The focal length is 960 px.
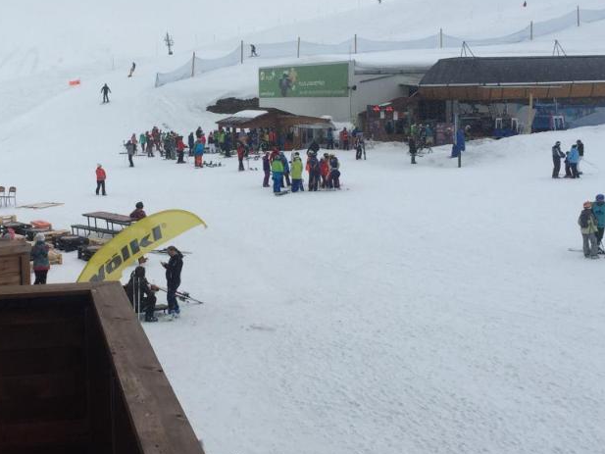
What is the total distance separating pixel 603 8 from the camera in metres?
70.8

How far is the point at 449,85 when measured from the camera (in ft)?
126

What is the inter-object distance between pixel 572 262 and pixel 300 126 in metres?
25.6

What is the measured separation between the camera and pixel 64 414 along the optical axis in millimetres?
3756

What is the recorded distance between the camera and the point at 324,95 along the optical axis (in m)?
44.9

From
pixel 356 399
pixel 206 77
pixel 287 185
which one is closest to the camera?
pixel 356 399

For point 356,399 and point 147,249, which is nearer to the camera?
point 356,399

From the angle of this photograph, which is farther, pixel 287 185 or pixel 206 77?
pixel 206 77

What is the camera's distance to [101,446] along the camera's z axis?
355 centimetres

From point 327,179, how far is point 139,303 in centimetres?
1435

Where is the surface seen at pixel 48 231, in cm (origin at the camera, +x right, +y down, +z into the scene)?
(-544, 11, 2013)

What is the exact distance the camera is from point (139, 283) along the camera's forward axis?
1330 cm

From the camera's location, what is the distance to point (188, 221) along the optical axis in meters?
13.2

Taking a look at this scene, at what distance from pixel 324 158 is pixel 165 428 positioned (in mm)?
25177

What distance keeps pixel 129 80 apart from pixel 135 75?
154 inches

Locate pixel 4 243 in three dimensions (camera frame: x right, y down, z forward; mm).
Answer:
(-2029, 116, 6379)

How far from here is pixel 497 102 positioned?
1502 inches

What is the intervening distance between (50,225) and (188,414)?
41.3ft

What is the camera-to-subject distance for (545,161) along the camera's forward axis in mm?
30157

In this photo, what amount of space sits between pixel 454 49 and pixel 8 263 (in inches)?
1929

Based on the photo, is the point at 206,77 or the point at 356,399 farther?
the point at 206,77

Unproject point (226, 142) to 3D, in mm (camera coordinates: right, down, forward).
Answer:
(-3223, -3548, 40055)

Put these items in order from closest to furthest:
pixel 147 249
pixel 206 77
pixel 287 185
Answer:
pixel 147 249
pixel 287 185
pixel 206 77
